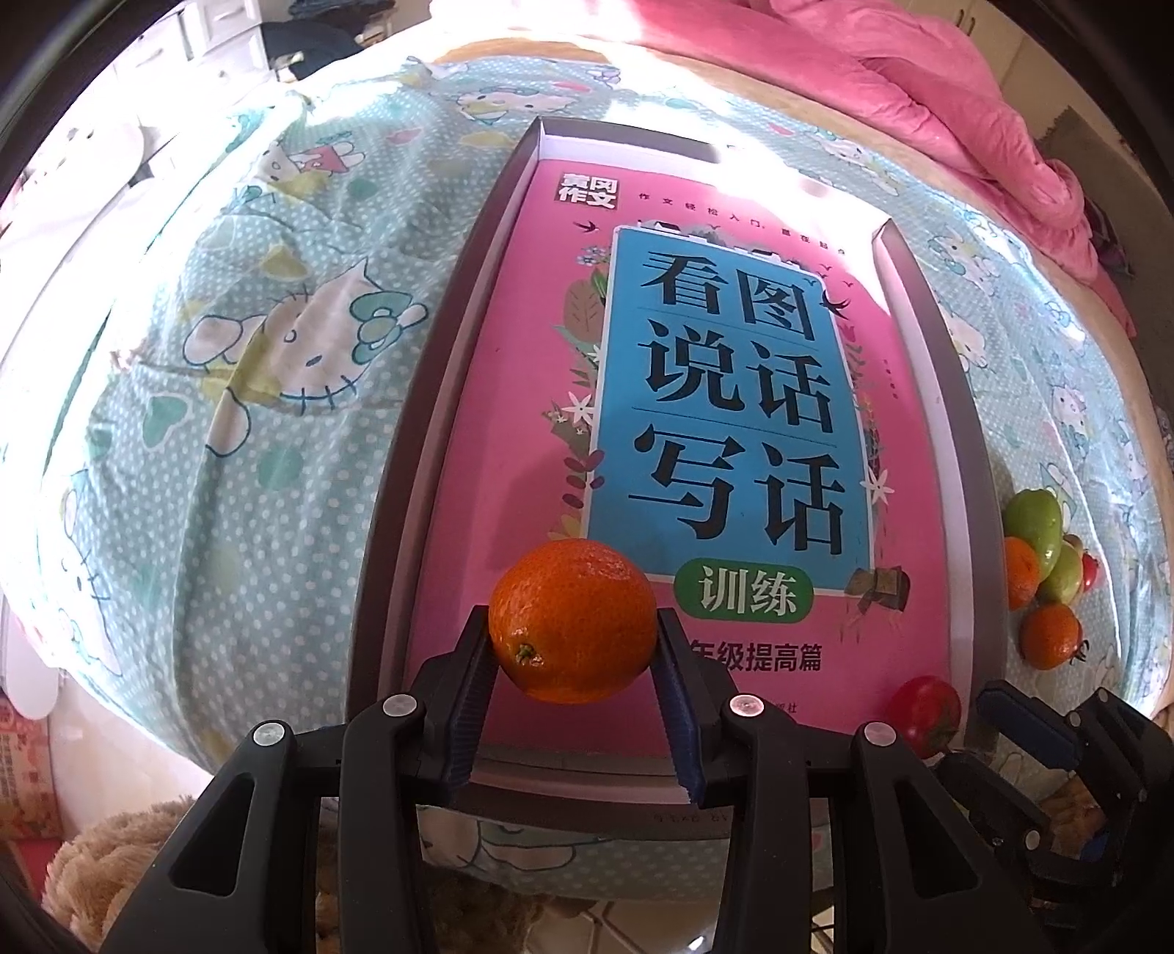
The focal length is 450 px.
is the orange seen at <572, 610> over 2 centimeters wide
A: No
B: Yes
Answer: B
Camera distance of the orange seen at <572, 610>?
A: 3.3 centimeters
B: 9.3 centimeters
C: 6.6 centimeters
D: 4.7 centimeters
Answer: B
